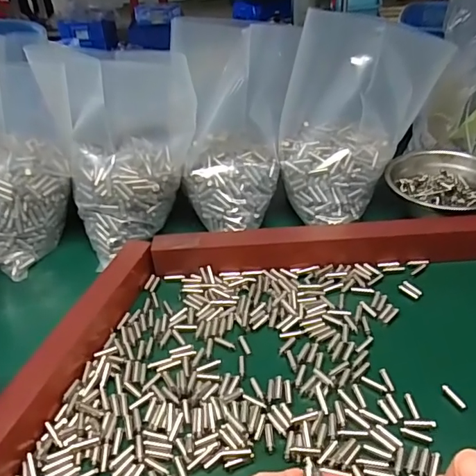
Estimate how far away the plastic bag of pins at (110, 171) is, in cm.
52.4
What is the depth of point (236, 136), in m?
0.462
